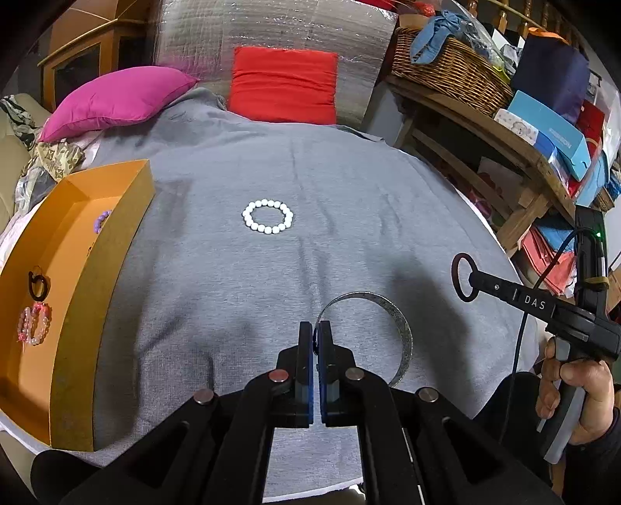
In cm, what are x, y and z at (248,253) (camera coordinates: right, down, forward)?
(-7.0, -1.5, 26.7)

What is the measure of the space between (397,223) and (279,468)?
0.362 metres

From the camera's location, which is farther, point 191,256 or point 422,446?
point 191,256

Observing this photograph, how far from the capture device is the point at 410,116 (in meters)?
0.932

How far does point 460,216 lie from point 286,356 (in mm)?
532

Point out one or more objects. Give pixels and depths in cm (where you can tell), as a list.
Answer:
- orange box [113, 249]: 19.6 cm
- pink pillow [113, 97]
- red cushion [283, 84]: 66.8 cm
- silver open bangle [406, 338]
- wicker basket [446, 66]
- wooden shelf [505, 132]

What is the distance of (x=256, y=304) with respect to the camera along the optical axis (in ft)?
0.746

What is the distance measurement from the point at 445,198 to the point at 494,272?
225mm

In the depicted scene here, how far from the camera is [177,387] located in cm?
16.1

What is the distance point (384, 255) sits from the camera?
0.306m

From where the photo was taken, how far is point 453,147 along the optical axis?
86.7 centimetres

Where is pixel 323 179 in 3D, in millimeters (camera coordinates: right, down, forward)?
(24, -156, 405)

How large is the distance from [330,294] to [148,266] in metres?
0.209

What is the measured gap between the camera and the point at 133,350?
16.7 cm

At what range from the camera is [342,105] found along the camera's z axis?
34.51 inches

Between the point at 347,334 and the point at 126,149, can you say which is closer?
the point at 347,334

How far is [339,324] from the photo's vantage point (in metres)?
0.230

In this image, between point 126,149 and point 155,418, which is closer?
point 155,418
